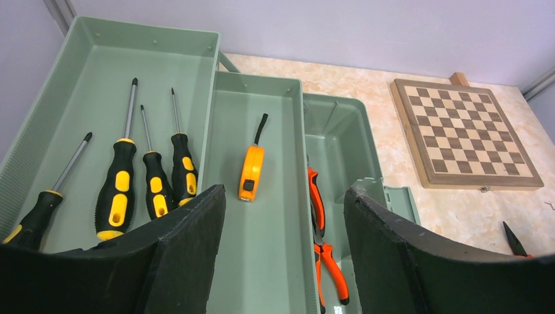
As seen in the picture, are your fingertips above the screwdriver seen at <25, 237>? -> Yes
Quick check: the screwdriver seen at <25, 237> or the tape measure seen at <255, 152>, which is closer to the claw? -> The tape measure
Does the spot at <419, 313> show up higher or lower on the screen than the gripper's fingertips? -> Lower
